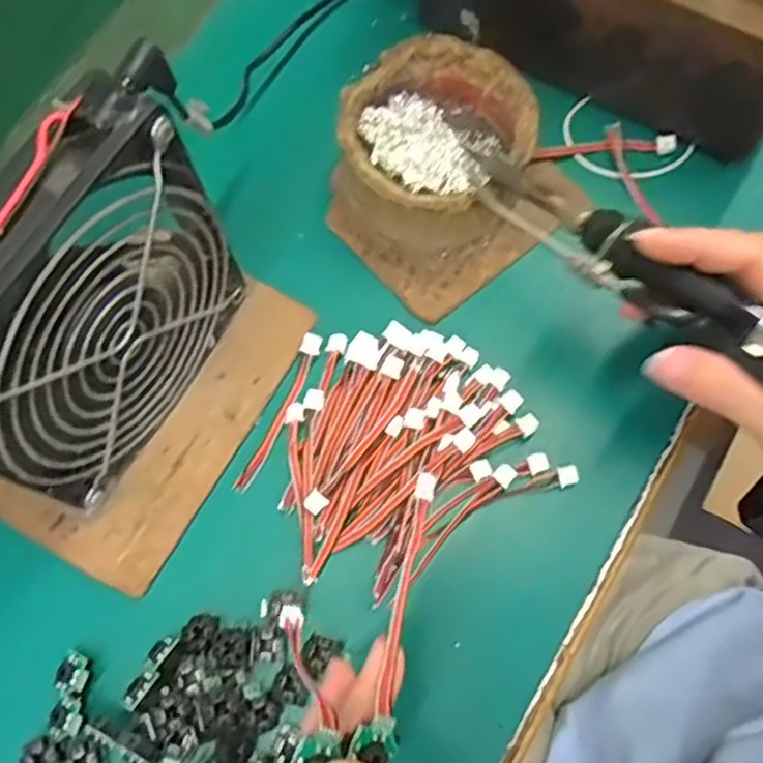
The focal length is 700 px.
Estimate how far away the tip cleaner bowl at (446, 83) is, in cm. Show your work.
Edge pixels: (336, 120), (539, 120)
Real span ≈ 9.2 cm
Apparent span = 539 − 336 = 203 px
Depth = focal length × real span / apparent span = 700 × 9.2 / 203 = 31.7 cm
